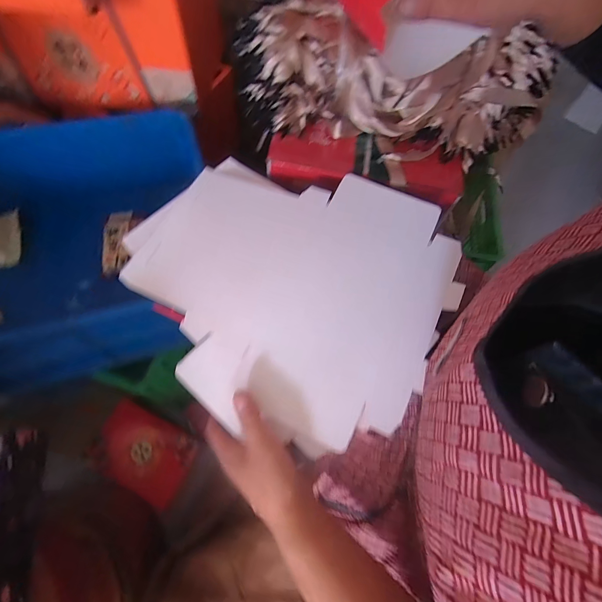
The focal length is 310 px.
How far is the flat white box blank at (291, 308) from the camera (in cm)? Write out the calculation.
Opposite edges: (124, 285), (462, 287)
Real size ≈ 39.6 cm
Apparent size = √((462 − 124)² + (287 − 285)²) = 338 px
Distance from the camera = focal length × real size ÷ apparent size = 310 × 39.6 ÷ 338 = 36.3 cm
